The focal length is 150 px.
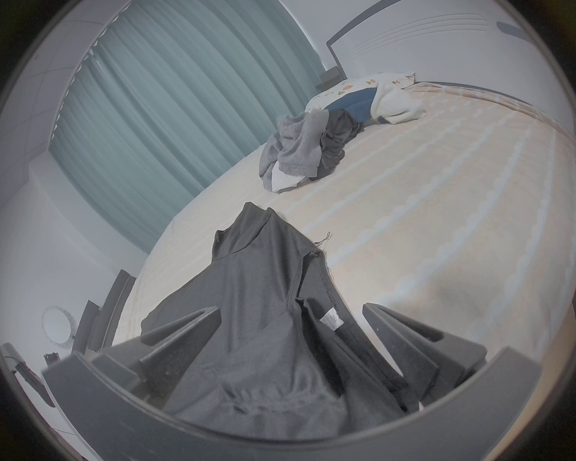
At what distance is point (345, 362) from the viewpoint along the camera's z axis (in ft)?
0.331

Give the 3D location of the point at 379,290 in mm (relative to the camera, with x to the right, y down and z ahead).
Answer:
(91, 59, 135)

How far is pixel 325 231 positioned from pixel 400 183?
138mm

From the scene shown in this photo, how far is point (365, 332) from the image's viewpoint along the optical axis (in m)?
0.118

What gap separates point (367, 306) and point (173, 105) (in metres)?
1.822

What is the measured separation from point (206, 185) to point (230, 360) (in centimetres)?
170.3

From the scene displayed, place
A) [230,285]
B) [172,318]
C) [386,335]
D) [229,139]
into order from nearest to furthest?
1. [386,335]
2. [230,285]
3. [172,318]
4. [229,139]

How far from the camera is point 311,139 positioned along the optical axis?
299 mm

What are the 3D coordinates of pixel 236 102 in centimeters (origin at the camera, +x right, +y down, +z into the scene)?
(-45.3, -113.3, 109.3)

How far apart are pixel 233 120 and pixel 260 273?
58.94 inches

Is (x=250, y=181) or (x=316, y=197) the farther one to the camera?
(x=250, y=181)

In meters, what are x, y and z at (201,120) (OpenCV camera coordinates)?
(-0.783, -1.005, 1.115)

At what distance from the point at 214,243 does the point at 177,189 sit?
1605 mm

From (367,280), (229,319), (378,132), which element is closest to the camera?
(367,280)

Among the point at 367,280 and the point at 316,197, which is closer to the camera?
the point at 367,280

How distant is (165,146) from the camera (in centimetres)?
116.3

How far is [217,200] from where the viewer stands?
0.696m

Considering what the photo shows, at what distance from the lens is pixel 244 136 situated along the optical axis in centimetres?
129.4

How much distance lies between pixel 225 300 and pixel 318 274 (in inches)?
6.39

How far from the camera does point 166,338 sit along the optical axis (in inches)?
1.89

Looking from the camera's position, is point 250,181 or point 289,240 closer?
point 289,240

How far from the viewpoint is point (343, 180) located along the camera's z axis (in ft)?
0.908

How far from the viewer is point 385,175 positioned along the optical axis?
0.226 metres
